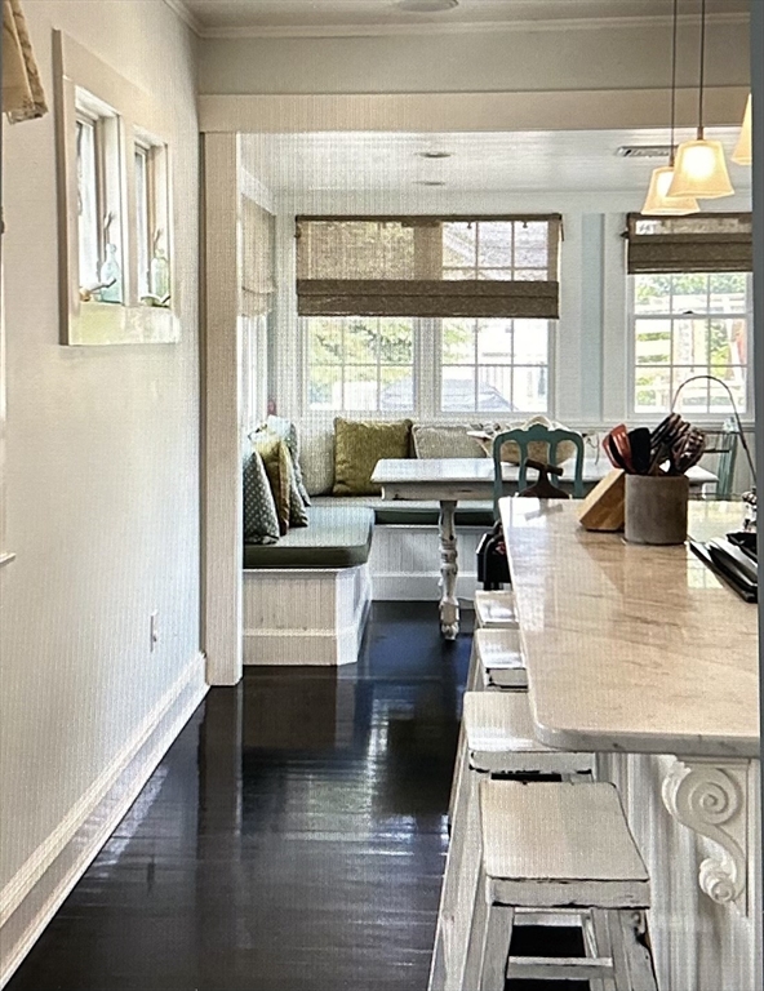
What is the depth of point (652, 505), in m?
2.555
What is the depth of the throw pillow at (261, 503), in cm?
503.1
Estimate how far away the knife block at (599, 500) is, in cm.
276.6
